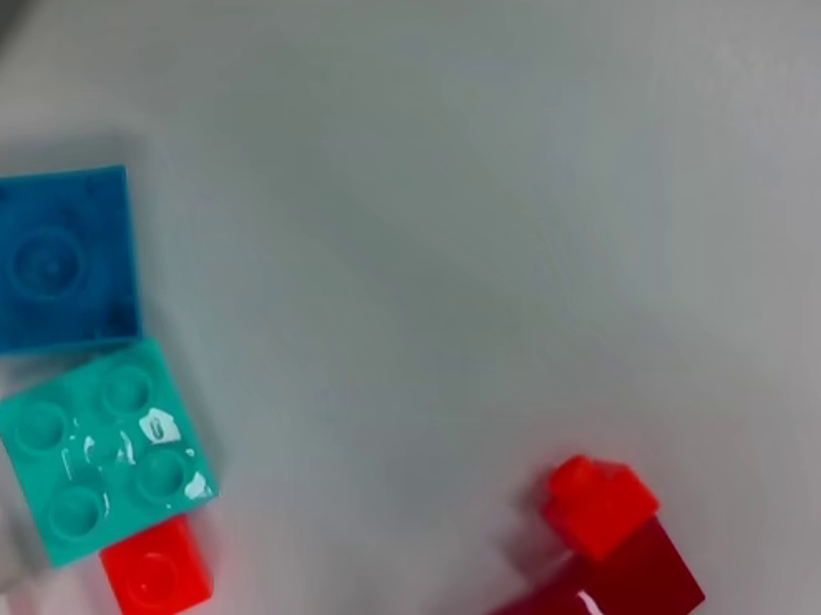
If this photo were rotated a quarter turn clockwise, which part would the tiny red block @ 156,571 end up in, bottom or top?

top

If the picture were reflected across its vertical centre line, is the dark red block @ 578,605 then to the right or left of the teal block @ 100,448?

left

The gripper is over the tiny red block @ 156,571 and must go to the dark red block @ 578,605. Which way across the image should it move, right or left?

right

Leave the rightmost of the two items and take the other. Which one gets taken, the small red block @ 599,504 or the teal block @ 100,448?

the teal block

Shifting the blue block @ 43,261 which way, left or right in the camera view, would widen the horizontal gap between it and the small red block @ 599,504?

left

